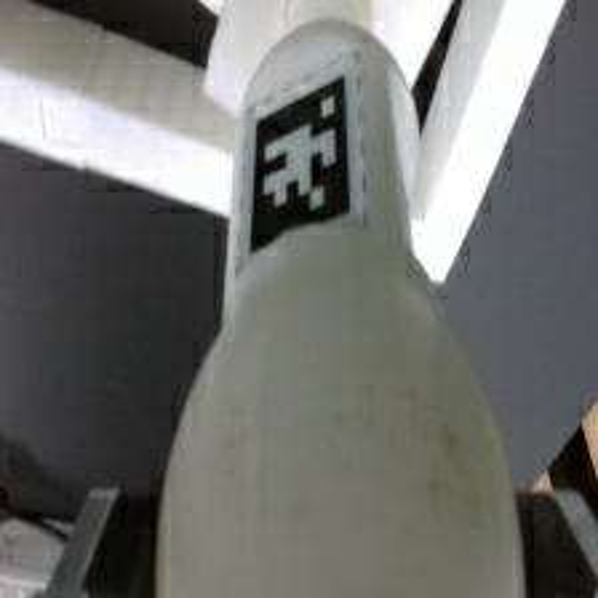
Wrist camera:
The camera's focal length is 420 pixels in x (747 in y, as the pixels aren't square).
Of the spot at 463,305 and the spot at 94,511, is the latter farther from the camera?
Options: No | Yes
No
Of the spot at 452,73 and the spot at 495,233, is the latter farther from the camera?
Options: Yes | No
Yes
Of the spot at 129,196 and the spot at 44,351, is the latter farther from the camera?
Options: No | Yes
Yes
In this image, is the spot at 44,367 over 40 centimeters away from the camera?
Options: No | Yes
No
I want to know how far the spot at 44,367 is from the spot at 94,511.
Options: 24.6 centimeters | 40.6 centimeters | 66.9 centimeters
24.6 centimeters
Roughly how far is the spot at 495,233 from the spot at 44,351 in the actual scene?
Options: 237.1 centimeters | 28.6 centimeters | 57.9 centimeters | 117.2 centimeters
28.6 centimeters
